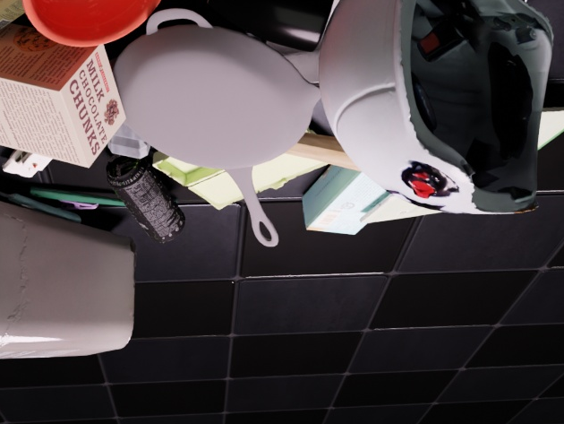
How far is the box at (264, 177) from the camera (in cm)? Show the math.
Opposite edges: (153, 162), (325, 165)
Physical size ~ 20.6 cm
Size in the image = sqrt((325 - 153)**2 + (165 - 162)**2) = 172 px
Focal length ~ 820 px
Depth = focal length * physical size / size in the image = 820 * 20.6 / 172 = 98.2 cm
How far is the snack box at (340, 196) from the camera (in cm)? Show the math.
Opposite edges: (360, 172), (316, 231)
Physical size ~ 9.2 cm
Size in the image = sqrt((360 - 316)**2 + (231 - 172)**2) = 74 px
Depth = focal length * physical size / size in the image = 820 * 9.2 / 74 = 101.9 cm
